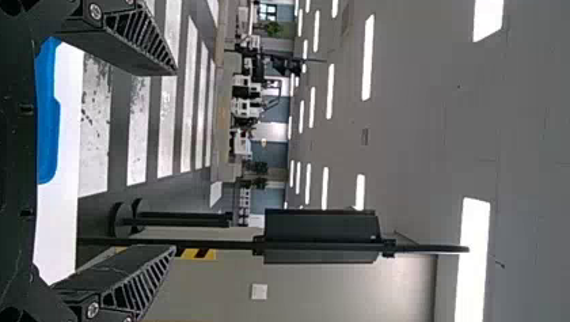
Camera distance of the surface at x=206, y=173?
About 581.4 cm.
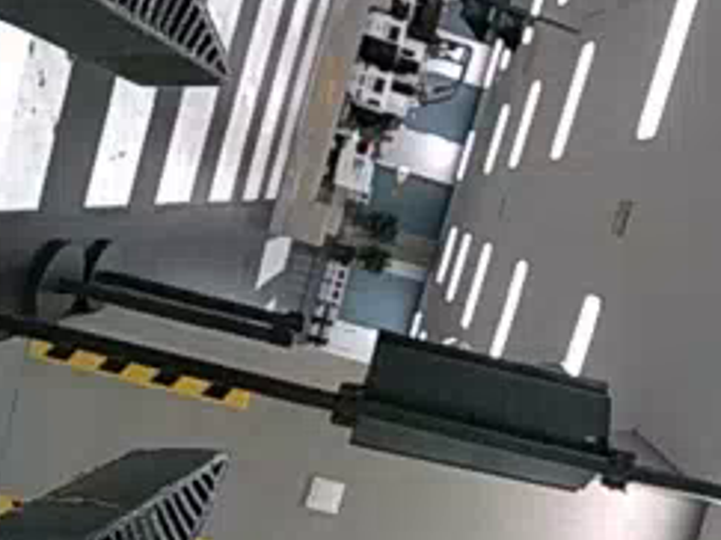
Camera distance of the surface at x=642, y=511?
About 238.4 cm.
